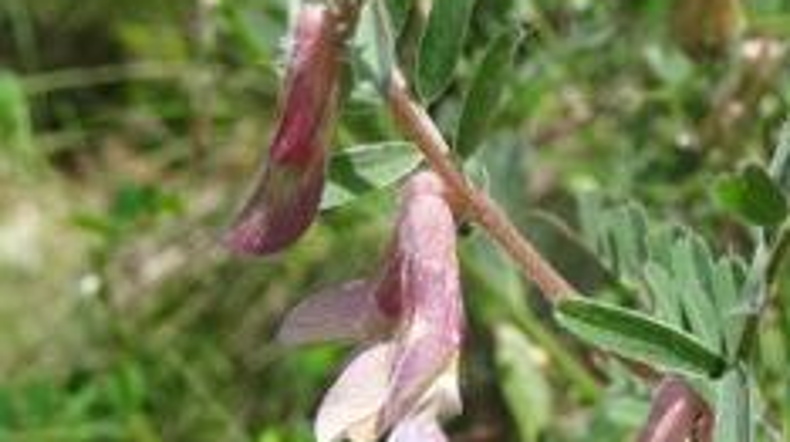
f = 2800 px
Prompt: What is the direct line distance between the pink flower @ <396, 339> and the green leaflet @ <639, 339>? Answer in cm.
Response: approx 2.0 cm

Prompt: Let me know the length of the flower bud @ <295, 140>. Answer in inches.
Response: I'd guess 0.8 in.

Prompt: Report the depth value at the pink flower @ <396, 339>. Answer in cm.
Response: I'd estimate 22.5 cm.

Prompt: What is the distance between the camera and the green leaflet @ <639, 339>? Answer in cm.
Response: That's 22.3 cm.

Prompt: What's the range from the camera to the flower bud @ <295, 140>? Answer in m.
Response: Its depth is about 0.219 m.

